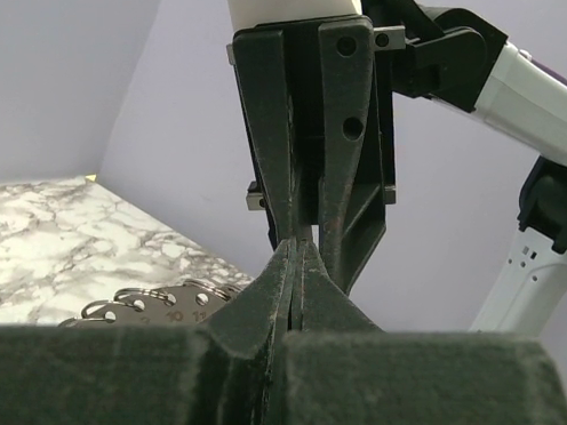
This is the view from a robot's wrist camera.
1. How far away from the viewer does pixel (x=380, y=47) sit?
About 19.3 cm.
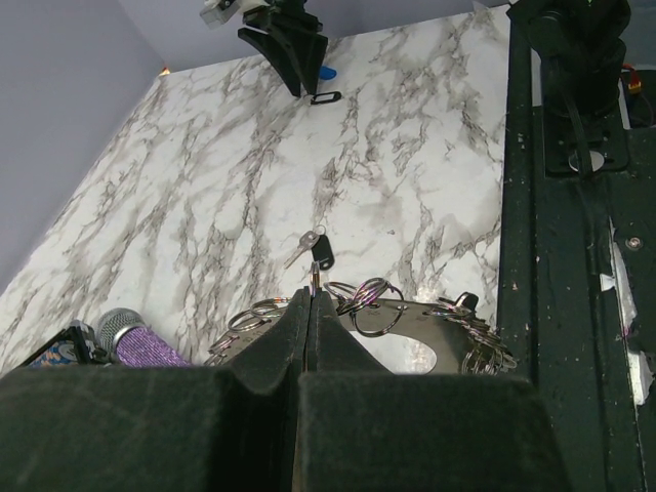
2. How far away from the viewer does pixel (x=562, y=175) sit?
About 39.5 cm.
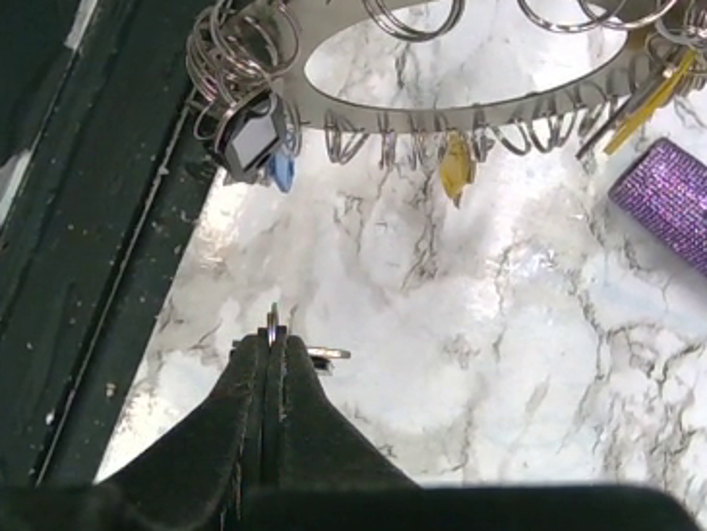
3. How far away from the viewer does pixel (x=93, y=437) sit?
About 36.0 cm.
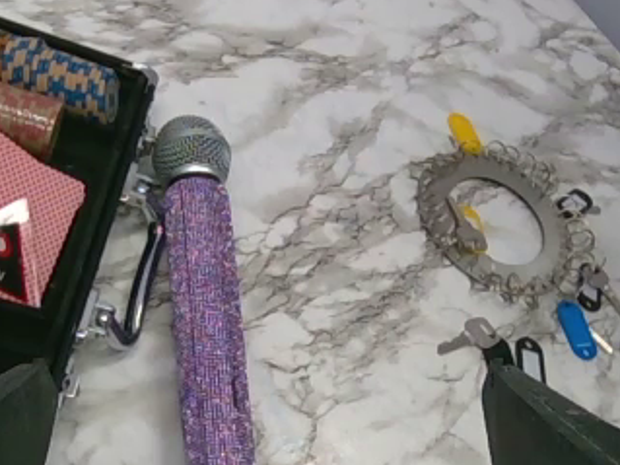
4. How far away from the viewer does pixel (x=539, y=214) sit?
About 63.2 cm.
